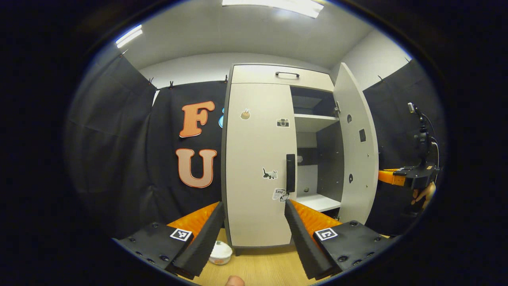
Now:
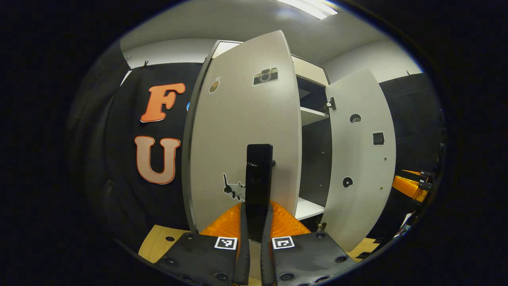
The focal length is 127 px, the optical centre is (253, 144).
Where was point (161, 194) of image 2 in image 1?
[200, 196]
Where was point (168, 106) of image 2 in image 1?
[202, 122]
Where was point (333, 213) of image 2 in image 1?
[346, 207]
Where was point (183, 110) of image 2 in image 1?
[216, 125]
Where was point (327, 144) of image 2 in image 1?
[337, 146]
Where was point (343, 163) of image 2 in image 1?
[348, 160]
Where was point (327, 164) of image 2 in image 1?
[339, 163]
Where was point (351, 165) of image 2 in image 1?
[355, 162]
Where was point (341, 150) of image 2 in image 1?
[347, 151]
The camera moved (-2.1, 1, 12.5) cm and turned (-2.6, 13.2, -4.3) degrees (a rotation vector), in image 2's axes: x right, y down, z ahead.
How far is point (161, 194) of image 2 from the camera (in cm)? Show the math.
Same point in image 1: (200, 196)
Lens distortion: too large to triangulate
Depth ≈ 52.8 cm
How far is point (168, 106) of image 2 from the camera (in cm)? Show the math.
Same point in image 1: (202, 122)
Lens distortion: too large to triangulate
Depth ≈ 57.3 cm
